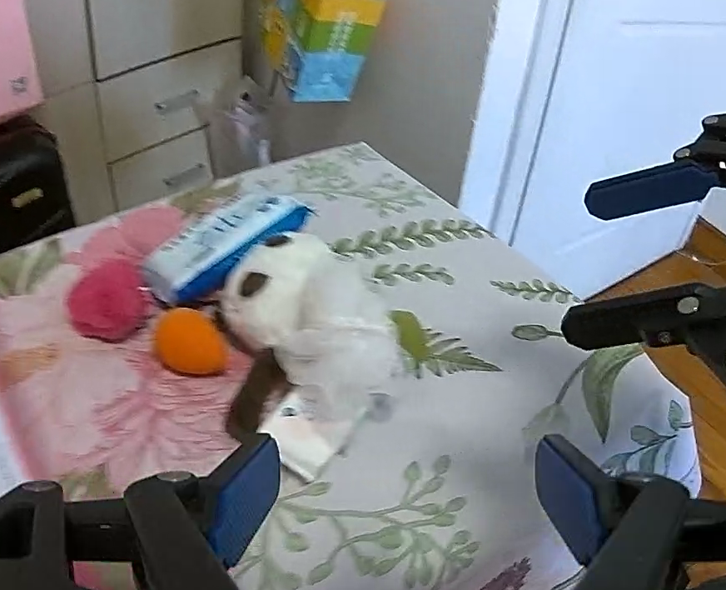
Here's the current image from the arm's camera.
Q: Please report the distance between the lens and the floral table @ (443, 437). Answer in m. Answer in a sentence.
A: The floral table @ (443, 437) lies at roughly 0.372 m from the camera.
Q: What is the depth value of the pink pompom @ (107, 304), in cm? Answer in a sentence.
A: The camera sees the pink pompom @ (107, 304) at a depth of 39.0 cm.
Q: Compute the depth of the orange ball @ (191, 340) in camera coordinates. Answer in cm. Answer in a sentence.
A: The estimated depth of the orange ball @ (191, 340) from the camera is 37.8 cm.
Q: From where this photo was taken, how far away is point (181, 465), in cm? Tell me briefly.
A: Measured from the camera, point (181, 465) is 34.1 cm away.
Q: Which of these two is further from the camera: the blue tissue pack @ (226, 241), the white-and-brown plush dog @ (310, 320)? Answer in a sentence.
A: Depth comparison of the blue tissue pack @ (226, 241) and the white-and-brown plush dog @ (310, 320): the farther is the blue tissue pack.
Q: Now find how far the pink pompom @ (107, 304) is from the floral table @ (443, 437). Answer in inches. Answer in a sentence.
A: From the floral table @ (443, 437) to the pink pompom @ (107, 304) it is 9.2 in.
